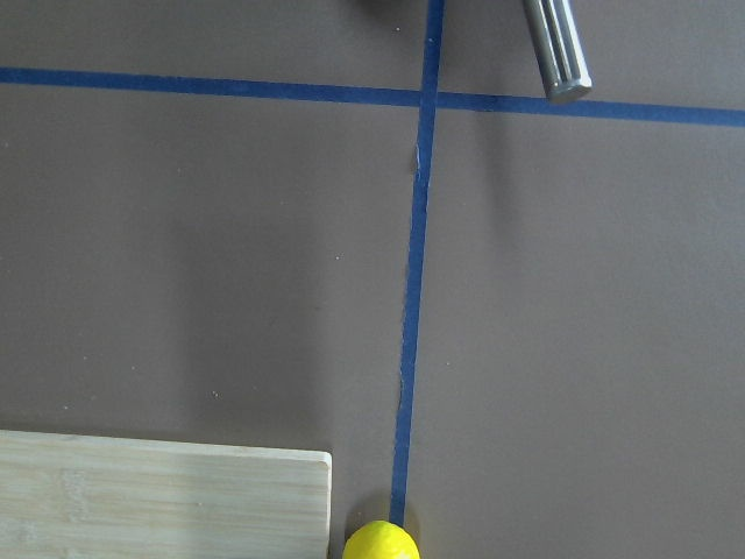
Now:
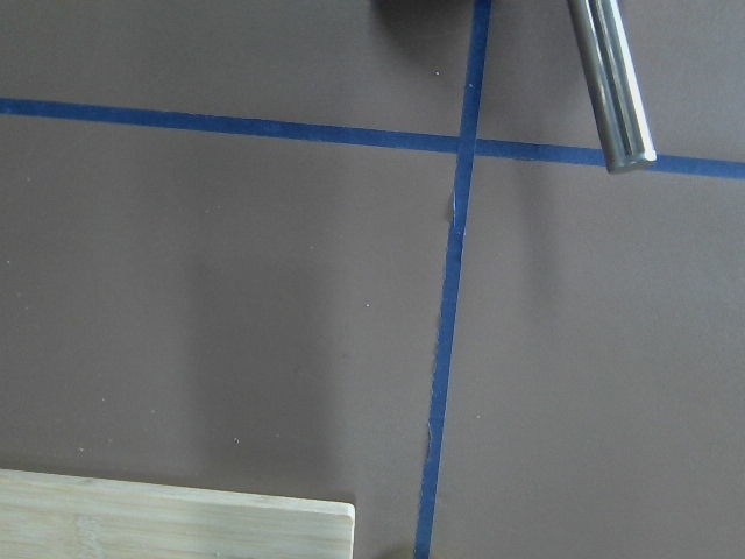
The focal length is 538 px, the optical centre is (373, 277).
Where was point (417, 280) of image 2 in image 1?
[384, 231]
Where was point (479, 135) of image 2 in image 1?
[439, 88]
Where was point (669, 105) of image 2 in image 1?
[623, 54]
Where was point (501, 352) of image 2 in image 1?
[468, 299]
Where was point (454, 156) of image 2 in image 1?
[417, 110]
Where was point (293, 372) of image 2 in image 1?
[268, 325]
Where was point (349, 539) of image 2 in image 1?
[327, 485]
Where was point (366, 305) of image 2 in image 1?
[336, 258]
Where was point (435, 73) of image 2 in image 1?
[396, 30]
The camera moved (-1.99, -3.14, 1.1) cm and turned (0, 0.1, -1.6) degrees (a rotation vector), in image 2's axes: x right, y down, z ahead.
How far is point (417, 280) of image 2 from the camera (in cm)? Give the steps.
In image 1: (384, 231)
Lens distortion: small
Corrected for the turn = (384, 231) rotated by (0, -0.1, 1.6) degrees = (384, 231)
Shift in y = 231 - 280 = -49 px
Pixels from centre = 231 - 277 = -46 px
Depth = (focal length * move down - pixels from centre * move ahead) / shift = (538 * (-3.14) - (-46) * 1.1) / (-49) = (-1689.32 - (-50.6)) / (-49) = -1638.72 / (-49) = 33.4 cm
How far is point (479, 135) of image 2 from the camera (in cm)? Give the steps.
In image 1: (439, 88)
Lens distortion: small
Corrected for the turn = (439, 88) rotated by (0, -0.1, 1.6) degrees = (443, 90)
Shift in y = 90 - 135 = -45 px
Pixels from centre = 90 - 277 = -187 px
Depth = (focal length * move down - pixels from centre * move ahead) / shift = (538 * (-3.14) - (-187) * 1.1) / (-45) = (-1689.32 - (-205.7)) / (-45) = -1483.62 / (-45) = 33.0 cm
